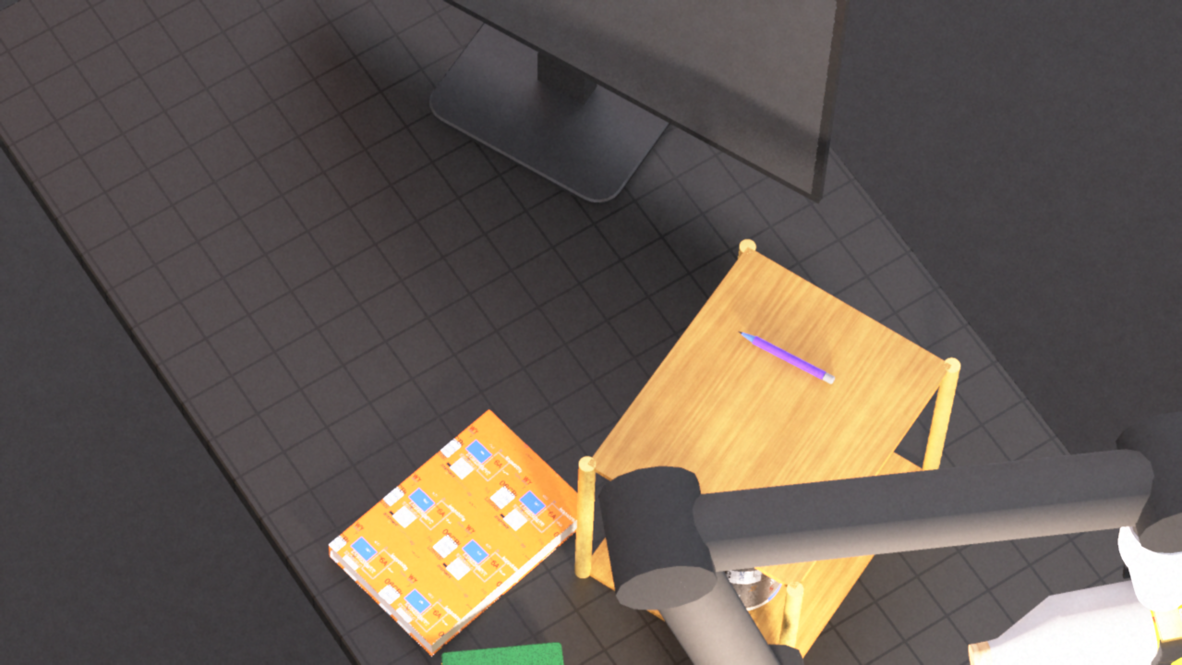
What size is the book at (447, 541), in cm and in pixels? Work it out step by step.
Real span ≈ 21.2 cm
Edges: (377, 602), (542, 460)
Span in the image = √((542 − 377)² + (602 − 460)²) = 218 px
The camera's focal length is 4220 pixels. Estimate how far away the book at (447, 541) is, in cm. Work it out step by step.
Depth = focal length × real span ÷ span in the image = 4220 × 21.2 ÷ 218 = 410.4 cm
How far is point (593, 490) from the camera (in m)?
3.846
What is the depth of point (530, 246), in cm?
417.5
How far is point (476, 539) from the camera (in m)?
3.997
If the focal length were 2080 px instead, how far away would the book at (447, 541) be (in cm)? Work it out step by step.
Depth = focal length × real span ÷ span in the image = 2080 × 21.2 ÷ 218 = 202.3 cm
